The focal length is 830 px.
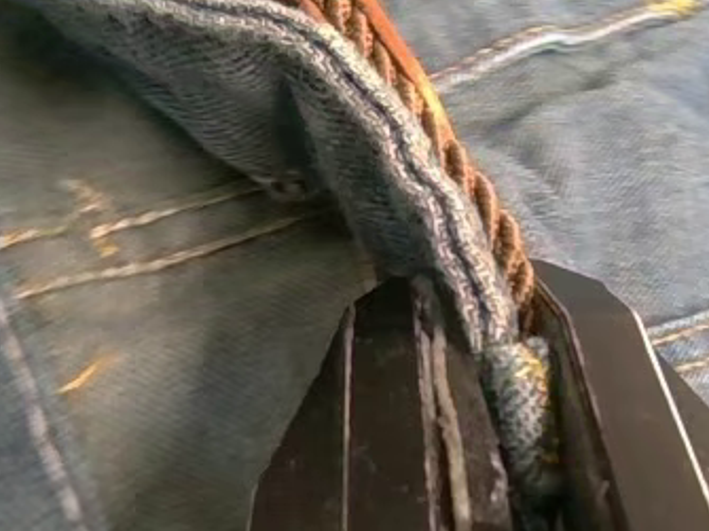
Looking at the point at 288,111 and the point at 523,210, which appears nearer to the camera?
the point at 288,111

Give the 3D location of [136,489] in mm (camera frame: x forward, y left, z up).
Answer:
(92, 24, -25)

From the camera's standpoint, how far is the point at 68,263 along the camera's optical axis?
0.103m

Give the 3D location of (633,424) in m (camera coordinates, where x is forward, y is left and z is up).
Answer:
(0.063, -0.022, -0.012)

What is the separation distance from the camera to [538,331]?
77 millimetres

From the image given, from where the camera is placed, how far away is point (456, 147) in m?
0.087

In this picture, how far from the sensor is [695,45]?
0.608 feet

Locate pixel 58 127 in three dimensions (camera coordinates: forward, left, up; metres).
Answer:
(0.112, 0.039, 0.018)

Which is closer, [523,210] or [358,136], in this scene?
[358,136]

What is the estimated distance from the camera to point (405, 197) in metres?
0.082

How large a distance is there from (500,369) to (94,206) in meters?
0.061

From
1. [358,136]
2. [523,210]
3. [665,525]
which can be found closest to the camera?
[665,525]

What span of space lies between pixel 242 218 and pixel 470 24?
2.84 inches

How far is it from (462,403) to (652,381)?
1.6 centimetres

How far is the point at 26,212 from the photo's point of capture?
10.5 cm

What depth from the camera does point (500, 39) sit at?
161 mm

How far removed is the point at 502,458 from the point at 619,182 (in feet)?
0.319

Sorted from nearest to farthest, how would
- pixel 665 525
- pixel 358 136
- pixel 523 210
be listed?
1. pixel 665 525
2. pixel 358 136
3. pixel 523 210

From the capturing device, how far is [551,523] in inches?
2.60

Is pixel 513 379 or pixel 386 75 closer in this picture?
pixel 513 379

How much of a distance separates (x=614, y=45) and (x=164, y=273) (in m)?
0.114

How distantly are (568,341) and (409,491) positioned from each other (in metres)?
0.021

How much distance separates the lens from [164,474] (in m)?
0.094
